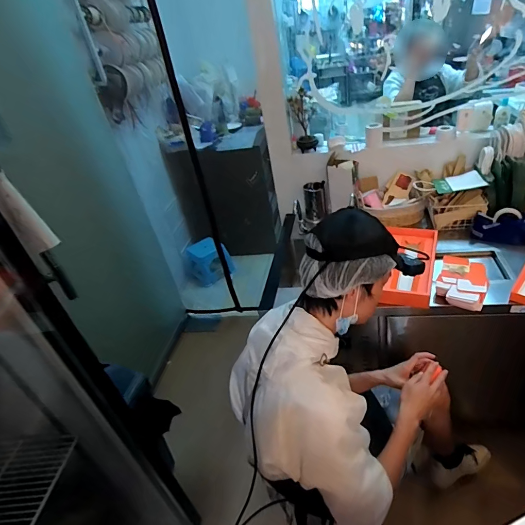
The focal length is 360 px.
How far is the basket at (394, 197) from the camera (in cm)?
164.6
